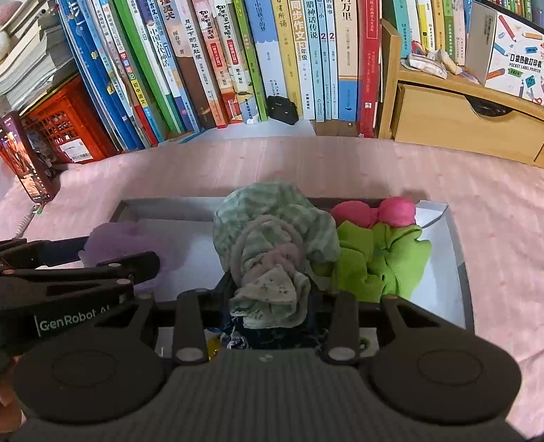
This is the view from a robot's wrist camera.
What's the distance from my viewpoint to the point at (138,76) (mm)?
Around 250 millimetres.
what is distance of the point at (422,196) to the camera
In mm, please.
Looks like 220 millimetres.
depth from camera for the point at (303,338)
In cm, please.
Somewhere near 11.4 centimetres.
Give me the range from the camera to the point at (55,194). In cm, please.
30.6 centimetres or so.
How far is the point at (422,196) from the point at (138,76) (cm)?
34.2 centimetres or so.
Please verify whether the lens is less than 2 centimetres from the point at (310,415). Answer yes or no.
No.
